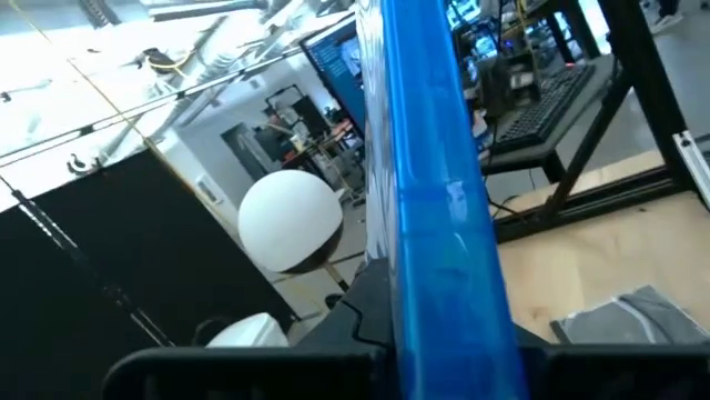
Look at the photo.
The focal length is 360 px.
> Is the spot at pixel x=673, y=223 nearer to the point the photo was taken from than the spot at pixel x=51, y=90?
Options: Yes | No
Yes
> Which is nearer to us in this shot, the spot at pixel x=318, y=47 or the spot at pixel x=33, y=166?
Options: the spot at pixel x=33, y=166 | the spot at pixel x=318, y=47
the spot at pixel x=318, y=47
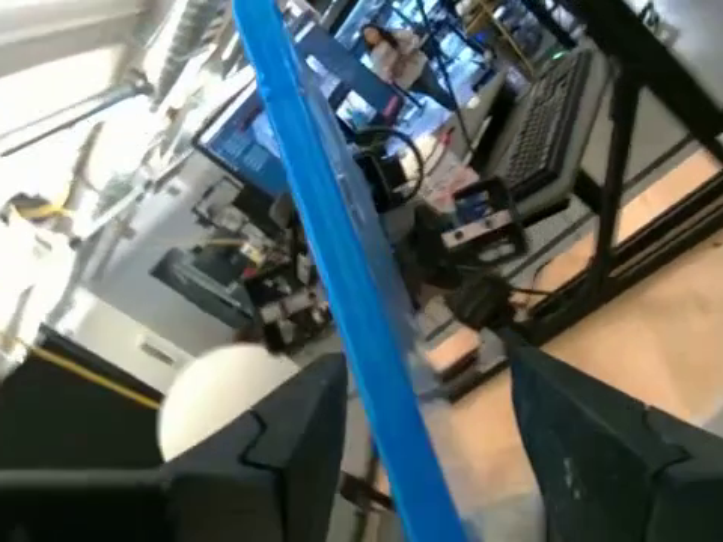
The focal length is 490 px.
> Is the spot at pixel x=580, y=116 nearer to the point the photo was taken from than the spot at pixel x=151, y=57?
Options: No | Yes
Yes
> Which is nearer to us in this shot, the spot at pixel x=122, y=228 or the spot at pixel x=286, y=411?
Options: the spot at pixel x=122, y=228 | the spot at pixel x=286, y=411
the spot at pixel x=286, y=411
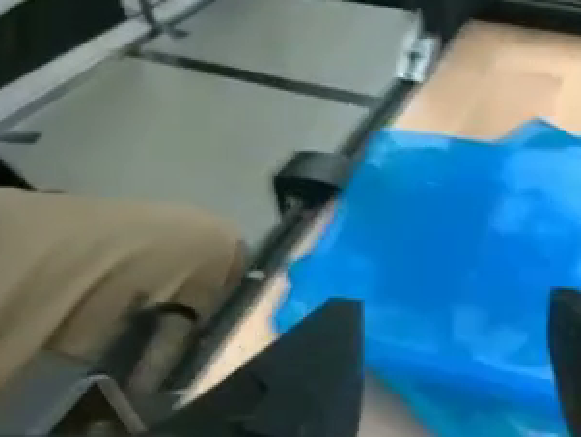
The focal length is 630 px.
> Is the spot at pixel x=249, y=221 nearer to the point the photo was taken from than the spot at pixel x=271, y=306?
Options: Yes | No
No
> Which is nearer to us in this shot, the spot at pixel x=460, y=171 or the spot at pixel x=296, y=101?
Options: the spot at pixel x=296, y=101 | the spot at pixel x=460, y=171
the spot at pixel x=460, y=171
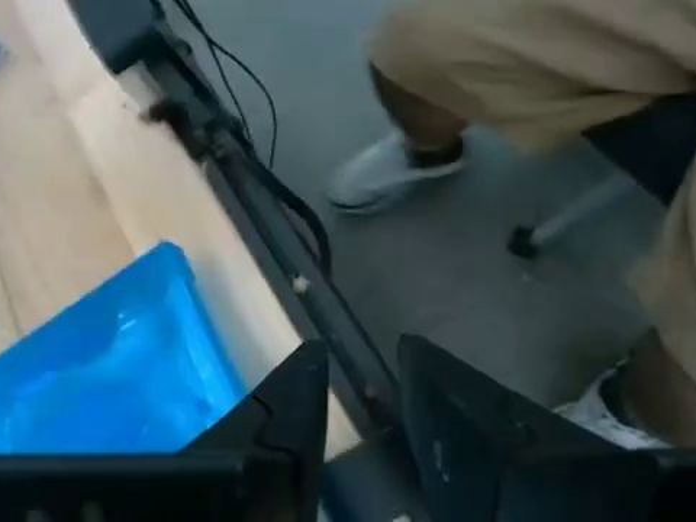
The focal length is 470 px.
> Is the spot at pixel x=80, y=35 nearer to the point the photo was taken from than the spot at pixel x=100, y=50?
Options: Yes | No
No
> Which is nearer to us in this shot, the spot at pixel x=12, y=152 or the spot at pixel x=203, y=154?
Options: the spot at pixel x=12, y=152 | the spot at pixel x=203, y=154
the spot at pixel x=203, y=154
